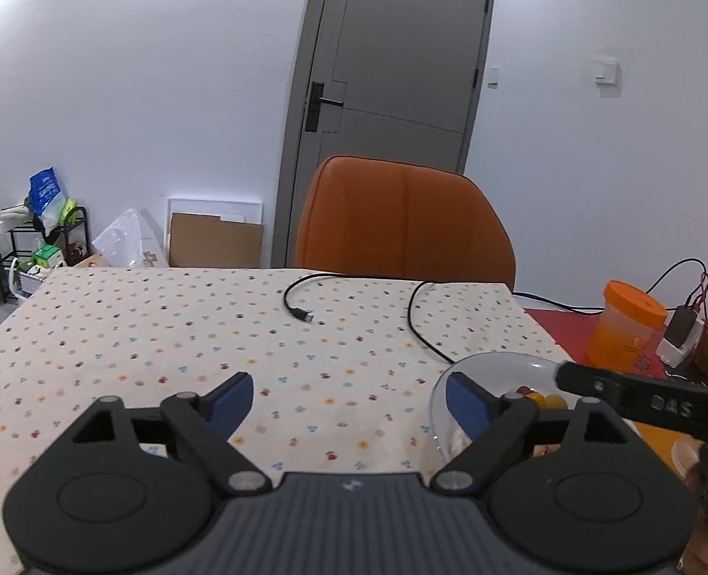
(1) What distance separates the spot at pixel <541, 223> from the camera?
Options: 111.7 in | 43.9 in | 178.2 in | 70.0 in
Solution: 43.9 in
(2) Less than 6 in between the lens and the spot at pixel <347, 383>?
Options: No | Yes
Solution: No
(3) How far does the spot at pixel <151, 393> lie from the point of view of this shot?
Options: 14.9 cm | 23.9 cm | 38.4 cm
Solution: 23.9 cm
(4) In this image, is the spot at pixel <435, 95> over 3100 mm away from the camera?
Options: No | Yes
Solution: No
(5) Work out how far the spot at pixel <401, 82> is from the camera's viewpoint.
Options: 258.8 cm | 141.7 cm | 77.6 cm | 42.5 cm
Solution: 141.7 cm
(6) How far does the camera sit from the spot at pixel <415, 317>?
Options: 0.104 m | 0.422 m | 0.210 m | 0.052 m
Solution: 0.422 m
